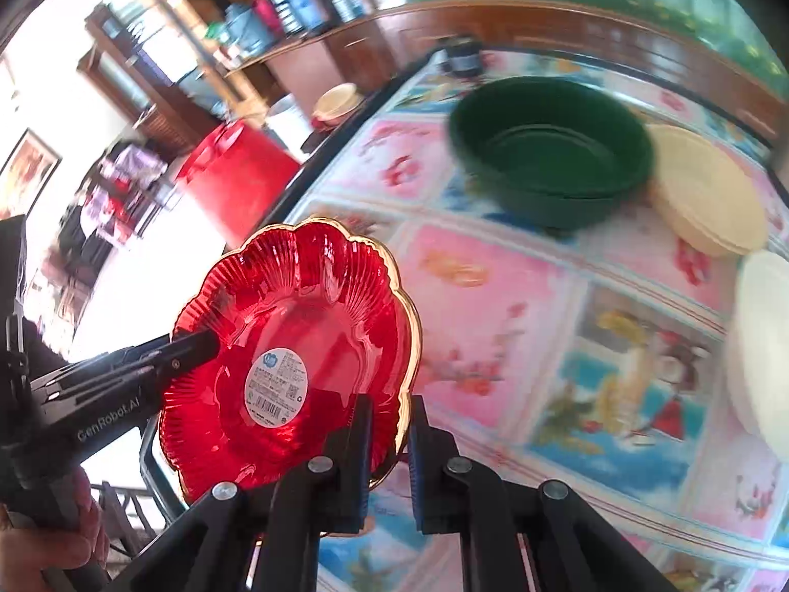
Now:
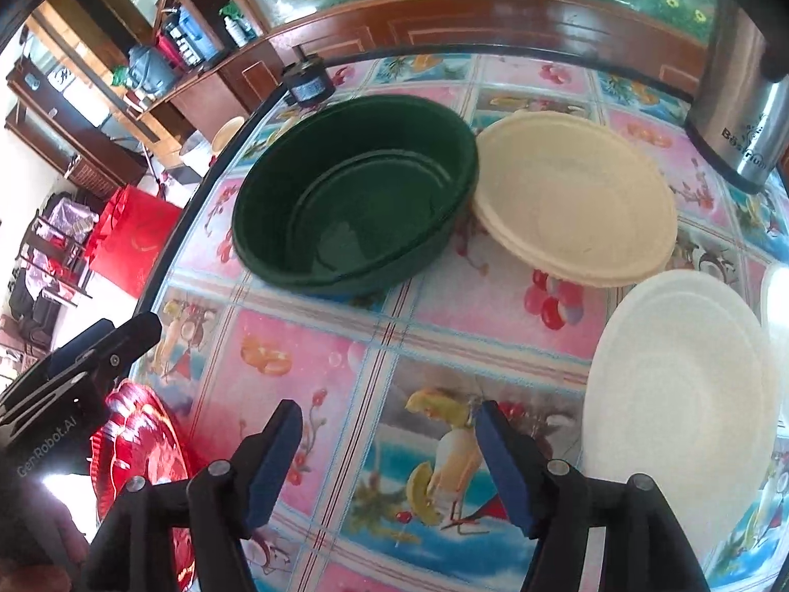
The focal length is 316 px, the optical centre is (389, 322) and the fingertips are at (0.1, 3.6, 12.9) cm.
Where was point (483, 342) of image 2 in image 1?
[651, 283]
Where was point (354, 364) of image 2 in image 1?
[551, 283]
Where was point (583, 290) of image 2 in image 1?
[709, 261]
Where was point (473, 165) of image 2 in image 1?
[652, 152]
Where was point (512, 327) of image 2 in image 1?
[668, 276]
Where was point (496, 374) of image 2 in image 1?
[662, 308]
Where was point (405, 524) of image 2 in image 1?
[591, 434]
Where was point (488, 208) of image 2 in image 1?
[668, 185]
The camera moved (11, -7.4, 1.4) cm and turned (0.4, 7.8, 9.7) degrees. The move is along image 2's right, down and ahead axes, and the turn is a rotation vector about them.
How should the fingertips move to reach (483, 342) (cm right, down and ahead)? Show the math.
In image 1: (651, 283)
Lens distortion: too large to triangulate
Depth ≈ 19.4 cm
Right of the camera ≈ 6.0 cm
Down from the camera ≈ 1.3 cm
Offset = (right, down, depth) - fingertips = (6.0, 1.3, 19.4) - (0.1, 3.6, 12.9) = (5.9, -2.3, 6.5) cm
Between the fingers? no
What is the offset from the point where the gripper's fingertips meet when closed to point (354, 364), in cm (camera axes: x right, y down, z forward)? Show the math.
In image 1: (551, 283)
Lens distortion: too large to triangulate
Depth ≈ 21.4 cm
Right of the camera = (x - centre x) × depth / focal length = (354 - 389) × 21.4 / 316 = -2.4 cm
Down from the camera = (y - centre y) × depth / focal length = (364 - 322) × 21.4 / 316 = 2.8 cm
Offset = (right, down, depth) - fingertips = (-2.4, 2.8, 21.4) - (0.1, 3.6, 12.9) = (-2.5, -0.8, 8.5) cm
Between the fingers? no
